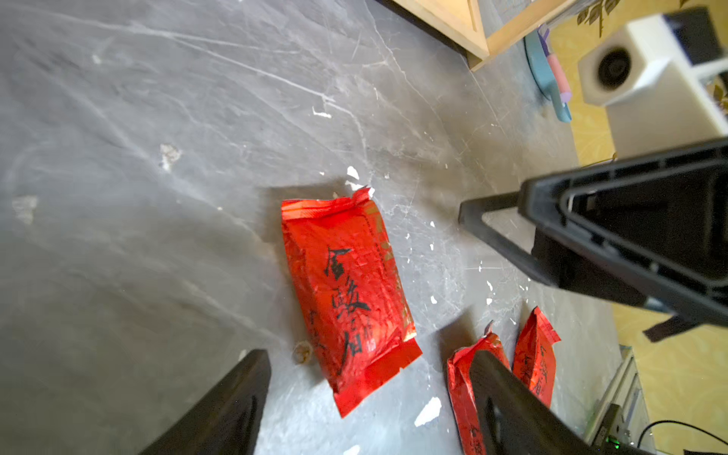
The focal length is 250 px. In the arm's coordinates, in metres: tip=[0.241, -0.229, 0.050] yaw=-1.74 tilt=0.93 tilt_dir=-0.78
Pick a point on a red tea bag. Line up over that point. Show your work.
Red tea bag: at (357, 316)
Where the gripper would land: (330, 351)
Offset right in the picture ≈ 0.012 m
Offset up in the picture ≈ 0.014 m
Picture right, in the arm's axes = (cos(yaw), sin(yaw)) = (cos(-1.74), sin(-1.74)) = (-0.168, -0.986)
Picture up, in the arm's axes = (-sin(yaw), cos(yaw)) = (0.986, -0.168)
Move = offset right × picture right + offset up × picture up = 0.012 × (-0.168, -0.986) + 0.014 × (0.986, -0.168) = (0.012, -0.014) m
Target = tip + move = (0.241, -0.229) + (0.012, -0.014) = (0.253, -0.243) m
Distance to move = √(0.012² + (-0.014)²) = 0.018 m
Lined up before moving (within 0.02 m)? 0.018 < 0.02, so yes
